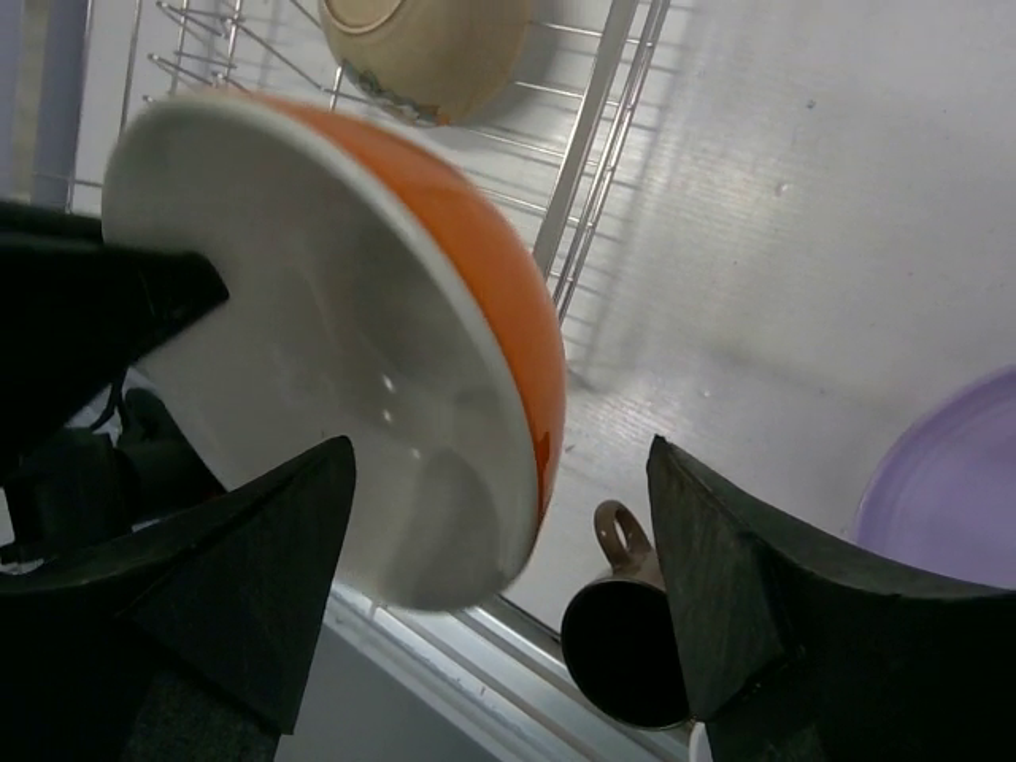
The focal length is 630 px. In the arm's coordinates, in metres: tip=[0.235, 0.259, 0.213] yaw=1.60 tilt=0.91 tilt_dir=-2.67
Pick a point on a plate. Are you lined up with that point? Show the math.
Plate: pixel (953, 492)
Going straight down, the gripper lands at: (498, 454)
Error right in the image ≈ 0.112 m
Error up in the image ≈ -0.043 m
Image right, in the arm's axes = (cos(yaw), sin(yaw)) = (cos(1.60), sin(1.60)) = (-0.029, 1.000)
Image up, in the arm's axes = (-sin(yaw), cos(yaw)) = (-1.000, -0.029)
Move = error right × image right + error up × image up = 0.112 × (-0.029, 1.000) + (-0.043) × (-1.000, -0.029) = (0.040, 0.113) m
Goal = tip + move = (0.235, 0.259) + (0.040, 0.113) = (0.275, 0.372) m
Length of the move = √(0.040² + 0.113²) = 0.120 m
Lined up (within 0.02 m)? 0.120 ≥ 0.02, so no
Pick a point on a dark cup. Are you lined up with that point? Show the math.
Dark cup: pixel (627, 643)
Going straight down, the gripper lands at: (498, 454)
Error right in the image ≈ -0.018 m (measured in the arm's xy plane; from this camera angle, the point appears right of the landing spot)
Error up in the image ≈ -0.119 m
Image right, in the arm's axes = (cos(yaw), sin(yaw)) = (cos(1.60), sin(1.60)) = (-0.029, 1.000)
Image up, in the arm's axes = (-sin(yaw), cos(yaw)) = (-1.000, -0.029)
Move = error right × image right + error up × image up = -0.018 × (-0.029, 1.000) + (-0.119) × (-1.000, -0.029) = (0.120, -0.015) m
Goal = tip + move = (0.235, 0.259) + (0.120, -0.015) = (0.355, 0.244) m
Length of the move = √(0.120² + (-0.015)²) = 0.121 m
Lined up (within 0.02 m)? 0.121 ≥ 0.02, so no
